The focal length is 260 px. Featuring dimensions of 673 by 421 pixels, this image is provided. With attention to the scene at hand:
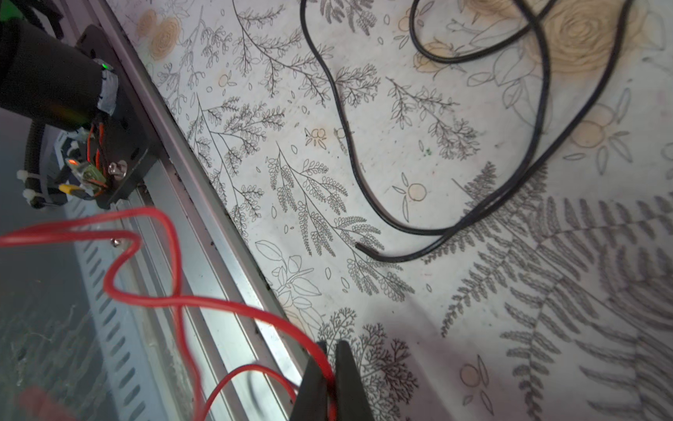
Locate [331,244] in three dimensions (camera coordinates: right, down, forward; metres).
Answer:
(-0.003, 0.016, 0.136)

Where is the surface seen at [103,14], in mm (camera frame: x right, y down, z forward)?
(-254, -200, 278)

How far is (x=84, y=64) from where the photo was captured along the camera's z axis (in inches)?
8.15

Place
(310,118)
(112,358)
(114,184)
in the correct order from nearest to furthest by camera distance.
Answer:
(310,118) → (112,358) → (114,184)

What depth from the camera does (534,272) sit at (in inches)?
4.04

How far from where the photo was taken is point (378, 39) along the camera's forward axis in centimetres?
14.6

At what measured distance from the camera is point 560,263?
0.100 meters

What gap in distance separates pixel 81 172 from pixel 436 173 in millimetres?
240

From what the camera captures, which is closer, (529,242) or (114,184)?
(529,242)

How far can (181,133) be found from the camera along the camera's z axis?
0.199m

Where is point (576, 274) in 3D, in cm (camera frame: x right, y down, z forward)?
(8.9, 2.2, 9.8)

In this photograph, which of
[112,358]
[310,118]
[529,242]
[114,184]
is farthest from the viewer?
[114,184]

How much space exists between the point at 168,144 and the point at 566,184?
24.2 centimetres

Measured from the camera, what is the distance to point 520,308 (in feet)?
0.336

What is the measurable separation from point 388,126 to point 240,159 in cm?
9.7

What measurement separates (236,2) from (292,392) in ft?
0.820

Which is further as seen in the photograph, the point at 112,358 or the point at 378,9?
the point at 112,358

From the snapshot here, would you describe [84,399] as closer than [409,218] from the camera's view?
No

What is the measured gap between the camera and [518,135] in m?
0.112

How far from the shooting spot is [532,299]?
102mm

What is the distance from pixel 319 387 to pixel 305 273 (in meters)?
0.070

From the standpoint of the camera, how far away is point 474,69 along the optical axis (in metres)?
0.124

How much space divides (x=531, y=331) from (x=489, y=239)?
0.034m
